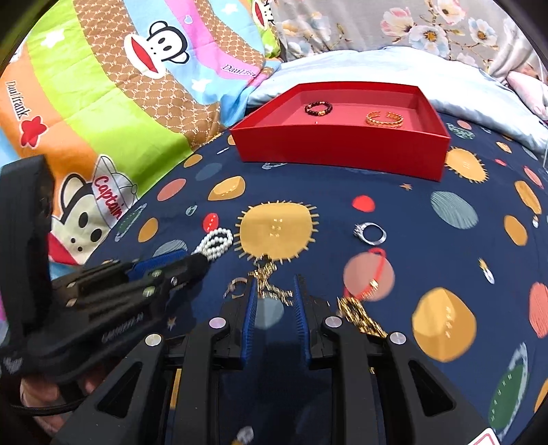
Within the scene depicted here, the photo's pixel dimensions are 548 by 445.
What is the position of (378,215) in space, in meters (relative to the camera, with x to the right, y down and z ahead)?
(0.083, -0.012, 0.156)

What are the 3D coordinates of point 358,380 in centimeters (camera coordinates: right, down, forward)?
(2.5, 4.4, 4.7)

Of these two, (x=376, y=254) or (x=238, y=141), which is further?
(x=238, y=141)

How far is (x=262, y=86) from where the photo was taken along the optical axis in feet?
1.513

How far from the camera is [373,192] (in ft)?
0.568

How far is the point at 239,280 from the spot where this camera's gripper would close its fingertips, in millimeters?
34

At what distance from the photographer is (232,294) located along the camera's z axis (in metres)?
0.145

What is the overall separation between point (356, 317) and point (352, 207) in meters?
0.093

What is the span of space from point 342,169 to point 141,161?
1.026 ft

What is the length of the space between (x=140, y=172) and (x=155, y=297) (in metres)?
0.297

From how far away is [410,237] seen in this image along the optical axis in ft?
0.443

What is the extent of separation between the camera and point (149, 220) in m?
0.240

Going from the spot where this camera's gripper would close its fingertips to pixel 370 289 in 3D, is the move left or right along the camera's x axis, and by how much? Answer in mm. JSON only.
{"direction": "right", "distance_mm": 59}

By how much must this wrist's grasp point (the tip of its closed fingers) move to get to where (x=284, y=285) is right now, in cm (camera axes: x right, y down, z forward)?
(0.5, 0.1, 1.1)

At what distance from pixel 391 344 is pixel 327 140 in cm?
18.3

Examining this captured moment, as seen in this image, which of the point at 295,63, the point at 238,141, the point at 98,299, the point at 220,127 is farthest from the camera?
the point at 295,63

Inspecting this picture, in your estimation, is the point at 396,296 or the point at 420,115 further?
the point at 420,115

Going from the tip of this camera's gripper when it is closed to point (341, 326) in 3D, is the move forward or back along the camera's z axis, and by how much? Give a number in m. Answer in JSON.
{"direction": "back", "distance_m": 0.057}

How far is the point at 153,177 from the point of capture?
325mm

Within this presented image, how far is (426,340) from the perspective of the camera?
3.44 inches

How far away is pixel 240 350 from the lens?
0.067 meters

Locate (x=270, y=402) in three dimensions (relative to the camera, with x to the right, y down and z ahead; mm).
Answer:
(-2, 97, 90)

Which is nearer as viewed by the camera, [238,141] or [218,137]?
[238,141]

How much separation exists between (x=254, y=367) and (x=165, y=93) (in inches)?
20.22

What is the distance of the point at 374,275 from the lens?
127 mm

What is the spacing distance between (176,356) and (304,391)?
0.074 m

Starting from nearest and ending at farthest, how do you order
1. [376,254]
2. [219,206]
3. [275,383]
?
[275,383]
[376,254]
[219,206]
